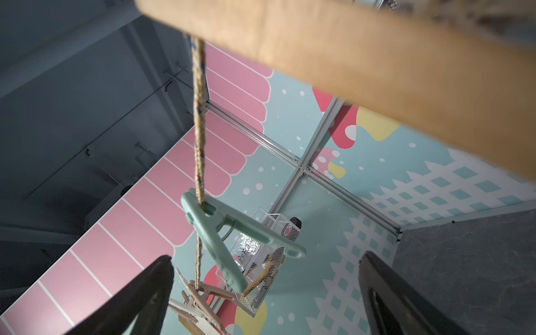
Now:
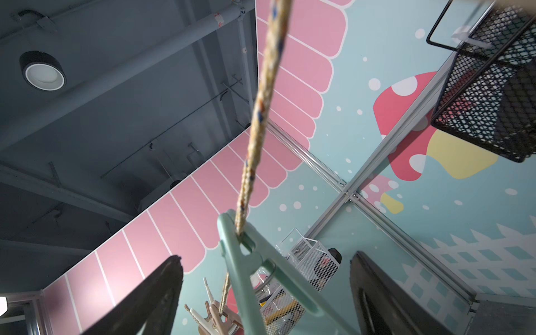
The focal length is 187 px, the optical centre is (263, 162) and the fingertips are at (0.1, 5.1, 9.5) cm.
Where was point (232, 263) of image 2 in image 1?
[199, 226]
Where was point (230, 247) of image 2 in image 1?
[195, 214]
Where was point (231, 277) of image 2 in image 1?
[200, 239]
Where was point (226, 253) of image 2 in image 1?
[193, 220]
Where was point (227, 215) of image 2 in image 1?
[188, 193]
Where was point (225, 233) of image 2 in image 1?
[189, 206]
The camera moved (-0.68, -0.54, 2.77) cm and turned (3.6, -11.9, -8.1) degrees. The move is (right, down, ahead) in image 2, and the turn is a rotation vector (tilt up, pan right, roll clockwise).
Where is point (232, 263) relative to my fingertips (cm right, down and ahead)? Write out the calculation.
In image 1: (199, 226)
Lens distortion: small
With the camera's turn undone = (199, 226) rotated by (-3.6, 11.9, 8.1) degrees = (230, 229)
Shift in y = 229 - 263 = -34 px
Pixels from centre = 229 - 162 = 67 px
Depth = (focal length × move down - pixels from centre × move ahead) / shift = (187 × (-0.54) - 67 × 2.77) / (-34) = (-100.98 - 185.59) / (-34) = -286.57 / (-34) = 8.4 cm
Right of the camera ≈ -1.4 cm
Down from the camera ≈ 4.2 cm
From the fingertips = (right, down, depth) - fingertips = (-1.4, 4.2, 8.4) - (0.1, 5.1, 9.5) = (-1.5, -0.9, -1.1) cm
Is that point where the fingertips would close? maybe
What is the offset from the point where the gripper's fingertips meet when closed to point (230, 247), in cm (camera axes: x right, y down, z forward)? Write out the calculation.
In image 1: (195, 214)
Lens distortion: small
With the camera's turn undone = (195, 214) rotated by (-3.6, 11.9, 8.1) degrees = (228, 217)
Shift in y = 217 - 247 = -30 px
Pixels from centre = 217 - 162 = 55 px
Depth = (focal length × move down - pixels from centre × move ahead) / shift = (187 × (-0.54) - 55 × 2.77) / (-30) = (-100.98 - 152.35) / (-30) = -253.33 / (-30) = 8.4 cm
Right of the camera ≈ -1.5 cm
Down from the camera ≈ 3.6 cm
From the fingertips = (right, down, depth) - fingertips = (-1.5, 3.6, 8.4) - (0.1, 5.1, 9.5) = (-1.6, -1.5, -1.1) cm
Is that point where the fingertips would close? no
